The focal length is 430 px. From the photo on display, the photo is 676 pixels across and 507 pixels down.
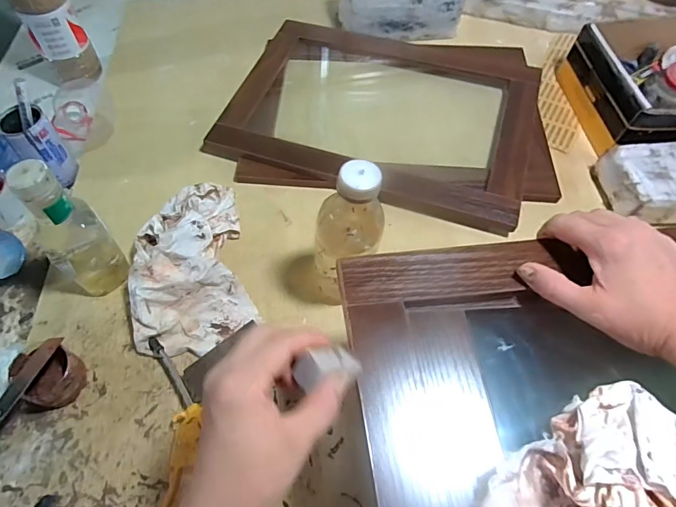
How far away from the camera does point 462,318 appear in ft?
1.172

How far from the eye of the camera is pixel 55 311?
52.7cm

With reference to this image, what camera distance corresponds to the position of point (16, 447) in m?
0.439

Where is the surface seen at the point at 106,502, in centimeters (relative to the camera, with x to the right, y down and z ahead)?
(-23.9, 25.6, 42.2)

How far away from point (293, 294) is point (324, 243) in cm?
13.1

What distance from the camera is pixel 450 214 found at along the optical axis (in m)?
0.629

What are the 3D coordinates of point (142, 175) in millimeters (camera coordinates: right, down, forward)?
(-313, -124, 654)

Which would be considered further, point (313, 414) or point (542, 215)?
point (542, 215)

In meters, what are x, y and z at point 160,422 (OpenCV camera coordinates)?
(-0.202, 0.190, 0.468)

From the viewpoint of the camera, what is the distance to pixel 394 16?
80.5cm

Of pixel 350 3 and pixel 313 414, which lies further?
pixel 350 3

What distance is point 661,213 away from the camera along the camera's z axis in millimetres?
615

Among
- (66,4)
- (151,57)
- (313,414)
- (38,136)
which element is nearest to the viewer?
(313,414)

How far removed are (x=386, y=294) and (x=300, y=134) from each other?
0.434 metres

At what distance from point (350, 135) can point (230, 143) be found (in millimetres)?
192

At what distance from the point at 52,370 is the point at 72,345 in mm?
36

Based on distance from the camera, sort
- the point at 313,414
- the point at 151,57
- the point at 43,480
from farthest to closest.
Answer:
the point at 151,57 > the point at 43,480 > the point at 313,414

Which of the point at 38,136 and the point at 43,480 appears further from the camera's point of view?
the point at 38,136

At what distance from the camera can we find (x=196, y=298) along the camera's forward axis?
518mm

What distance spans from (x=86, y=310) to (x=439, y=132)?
1.949ft

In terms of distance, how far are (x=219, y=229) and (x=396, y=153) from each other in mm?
308

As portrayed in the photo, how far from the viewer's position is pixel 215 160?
679mm

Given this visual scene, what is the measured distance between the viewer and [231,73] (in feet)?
2.635
